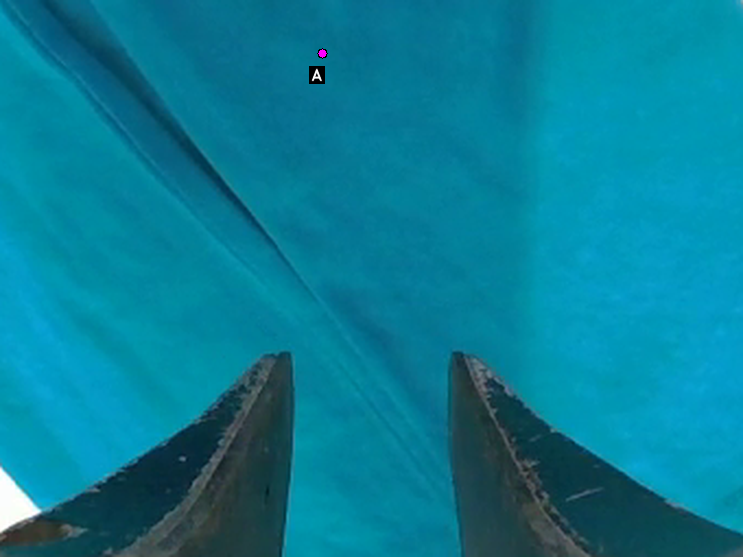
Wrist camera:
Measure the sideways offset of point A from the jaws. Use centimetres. 0.7 left
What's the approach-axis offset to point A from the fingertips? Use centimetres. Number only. 6.9
